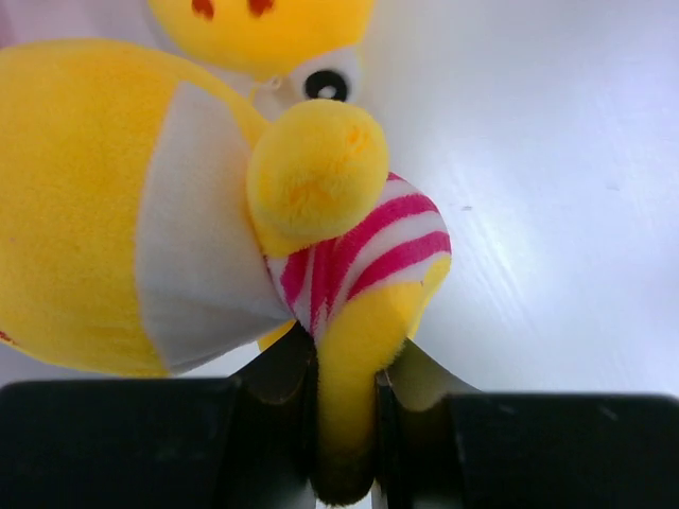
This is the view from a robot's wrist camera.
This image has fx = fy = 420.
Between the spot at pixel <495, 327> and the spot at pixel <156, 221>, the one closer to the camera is the spot at pixel <156, 221>.
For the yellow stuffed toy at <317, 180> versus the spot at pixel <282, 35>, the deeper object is the spot at pixel <282, 35>.
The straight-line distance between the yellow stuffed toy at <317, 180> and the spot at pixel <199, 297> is 3.7 centimeters.
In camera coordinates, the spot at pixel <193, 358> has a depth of 10.2 centimeters.
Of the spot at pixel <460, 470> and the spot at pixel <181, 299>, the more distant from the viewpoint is the spot at pixel <181, 299>.
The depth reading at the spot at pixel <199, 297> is 9.0 centimeters.
